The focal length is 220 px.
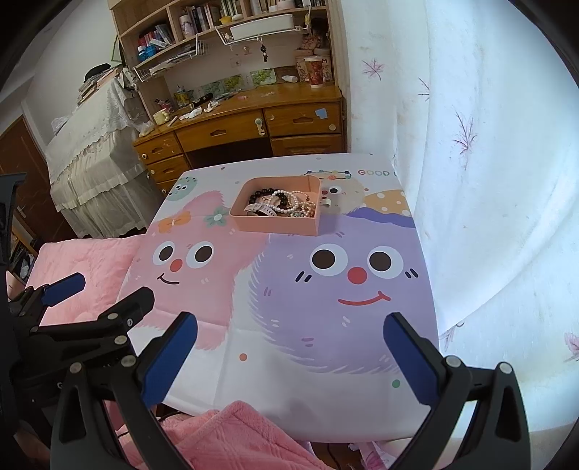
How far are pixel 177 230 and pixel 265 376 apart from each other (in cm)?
40.2

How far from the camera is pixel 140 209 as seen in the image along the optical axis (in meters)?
1.26

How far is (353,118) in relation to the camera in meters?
0.54

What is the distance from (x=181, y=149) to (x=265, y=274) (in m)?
1.02

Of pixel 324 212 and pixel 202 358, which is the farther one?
pixel 324 212

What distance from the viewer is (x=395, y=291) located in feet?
1.08

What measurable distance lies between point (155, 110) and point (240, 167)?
1.10m

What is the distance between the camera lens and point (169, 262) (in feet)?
1.47

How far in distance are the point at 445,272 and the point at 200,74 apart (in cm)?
167.0

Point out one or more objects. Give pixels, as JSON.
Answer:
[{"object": "pink blanket", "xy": [235, 434]}]

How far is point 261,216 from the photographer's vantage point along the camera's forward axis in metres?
0.44

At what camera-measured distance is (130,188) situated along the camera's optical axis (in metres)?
1.13

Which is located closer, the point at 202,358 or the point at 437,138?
the point at 437,138

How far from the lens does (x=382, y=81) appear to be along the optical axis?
0.42m

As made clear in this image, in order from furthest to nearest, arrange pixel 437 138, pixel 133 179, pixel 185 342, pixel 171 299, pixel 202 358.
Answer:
pixel 133 179
pixel 171 299
pixel 202 358
pixel 437 138
pixel 185 342

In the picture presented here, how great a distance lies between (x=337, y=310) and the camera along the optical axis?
331 millimetres

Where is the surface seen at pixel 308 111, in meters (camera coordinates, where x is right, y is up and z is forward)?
(0.079, 0.590, 0.820)

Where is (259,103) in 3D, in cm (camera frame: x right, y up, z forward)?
(-13.6, 64.2, 82.1)
